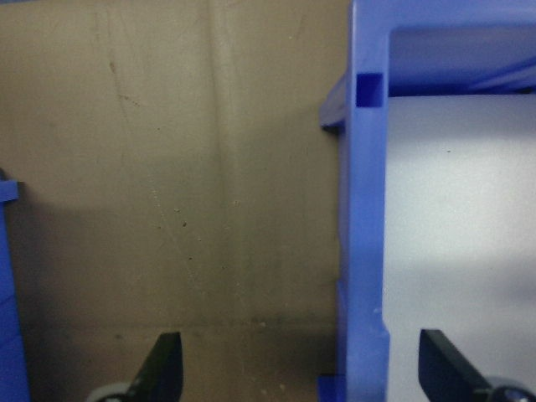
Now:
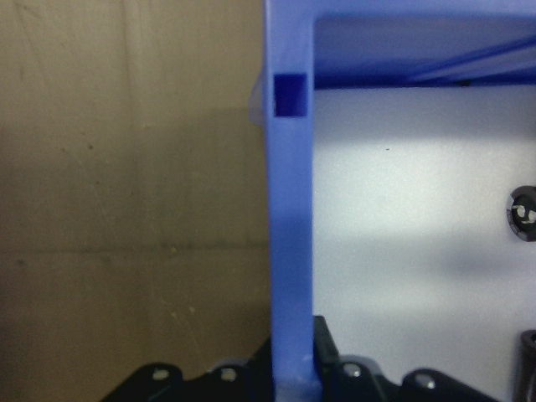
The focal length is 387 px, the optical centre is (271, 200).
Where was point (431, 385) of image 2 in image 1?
on the gripper
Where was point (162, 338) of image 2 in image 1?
out of view
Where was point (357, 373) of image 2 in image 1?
on the gripper
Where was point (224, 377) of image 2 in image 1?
on the gripper
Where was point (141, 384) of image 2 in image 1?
on the gripper
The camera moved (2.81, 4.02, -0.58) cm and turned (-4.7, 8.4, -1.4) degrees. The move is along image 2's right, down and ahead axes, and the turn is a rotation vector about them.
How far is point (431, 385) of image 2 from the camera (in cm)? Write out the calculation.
Same point in image 1: it moves with the camera, so can't triangulate
Estimated depth ≈ 10.8 cm
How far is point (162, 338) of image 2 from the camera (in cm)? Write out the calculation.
Same point in image 1: out of view, so can't triangulate
Estimated depth ≈ 29.7 cm
